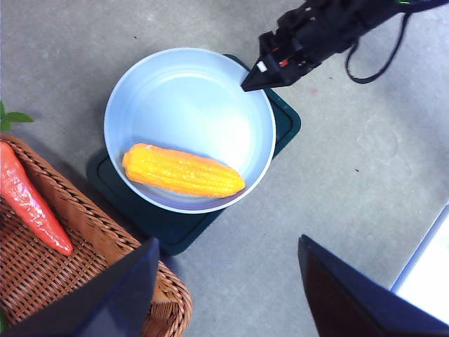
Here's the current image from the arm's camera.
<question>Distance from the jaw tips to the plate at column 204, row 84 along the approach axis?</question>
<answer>348 mm</answer>
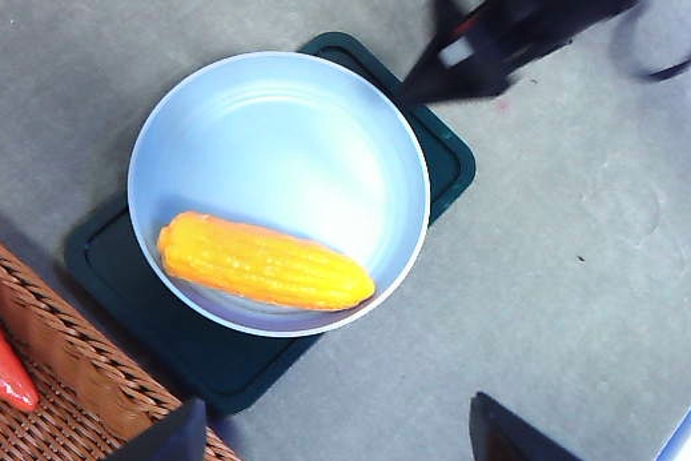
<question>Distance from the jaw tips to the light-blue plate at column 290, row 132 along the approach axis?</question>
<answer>351 mm</answer>
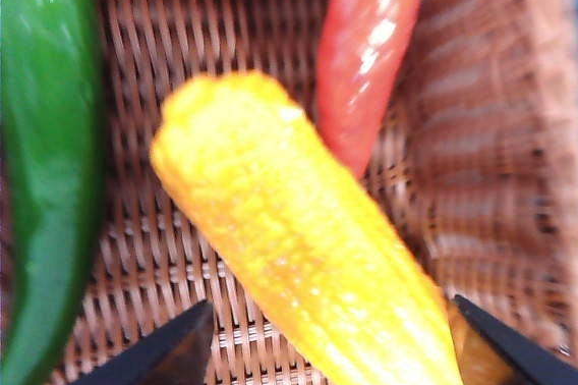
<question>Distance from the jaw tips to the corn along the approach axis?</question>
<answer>5 mm</answer>
